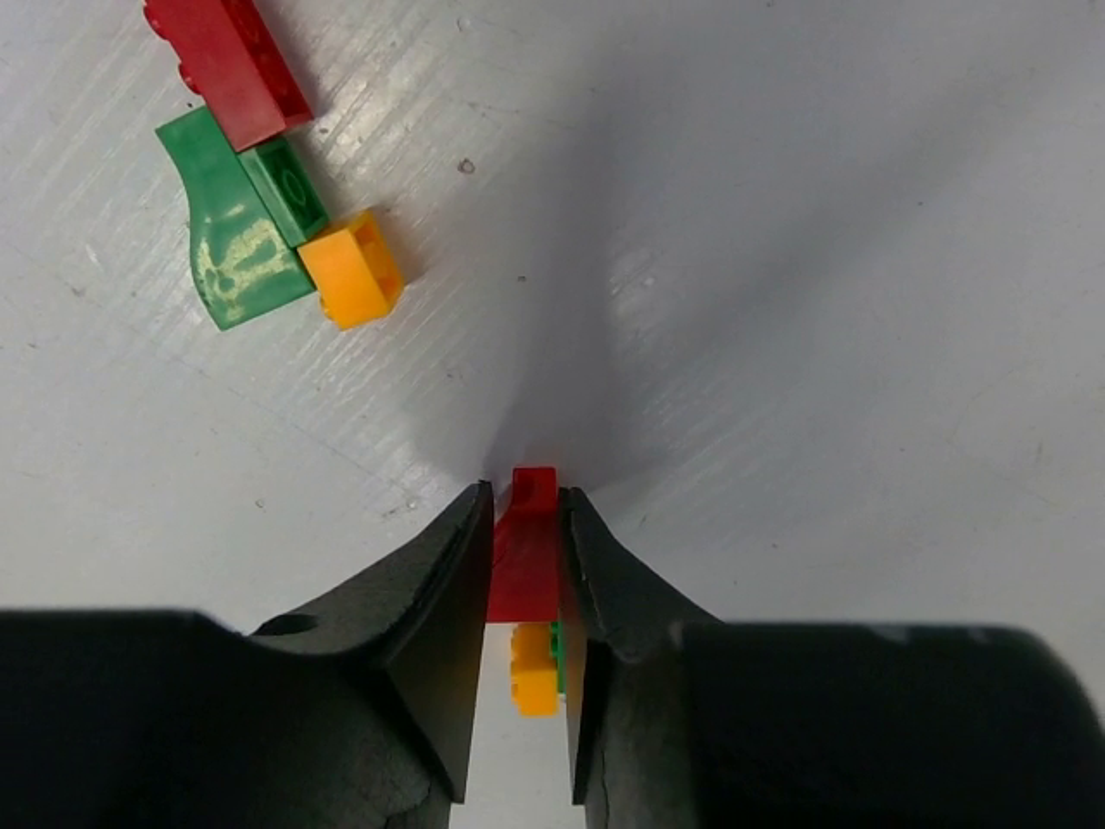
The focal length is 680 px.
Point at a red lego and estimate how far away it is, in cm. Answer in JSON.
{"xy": [232, 64], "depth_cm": 9.8}
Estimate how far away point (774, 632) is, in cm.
3.4
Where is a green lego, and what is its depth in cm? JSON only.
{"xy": [247, 272], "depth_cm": 11.3}
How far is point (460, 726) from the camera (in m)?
0.10
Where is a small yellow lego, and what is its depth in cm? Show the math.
Position in the image: (351, 263)
Edge pixels: (332, 229), (374, 318)
Span in pixels = √((374 - 332)² + (318 - 229)²) = 98 px
Real span ≈ 1.6 cm
Depth = focal length · real span / span in pixels = 680 · 1.6 / 98 = 11.1 cm
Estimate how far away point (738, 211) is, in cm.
12.6
